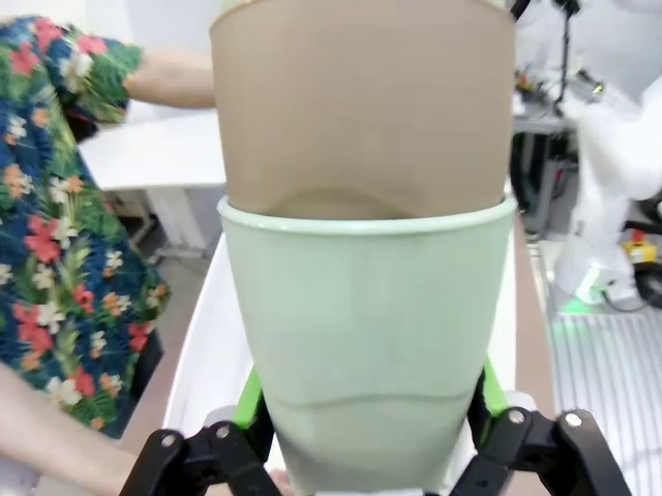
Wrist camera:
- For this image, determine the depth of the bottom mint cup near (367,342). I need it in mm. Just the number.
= 77
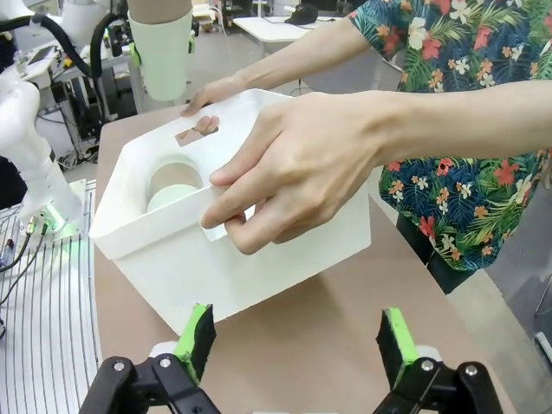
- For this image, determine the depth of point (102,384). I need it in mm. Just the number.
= 74
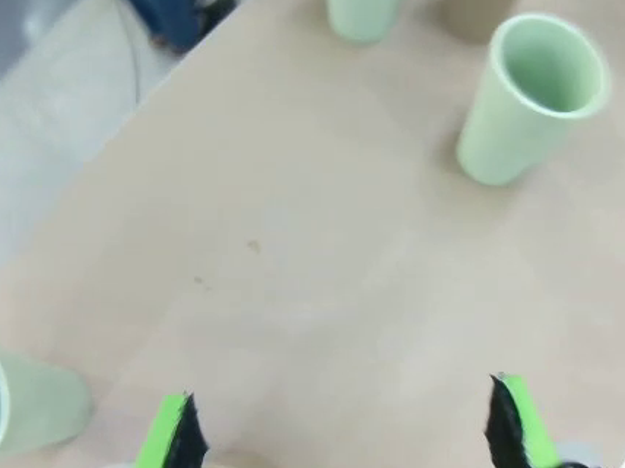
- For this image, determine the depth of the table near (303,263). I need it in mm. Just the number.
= 465
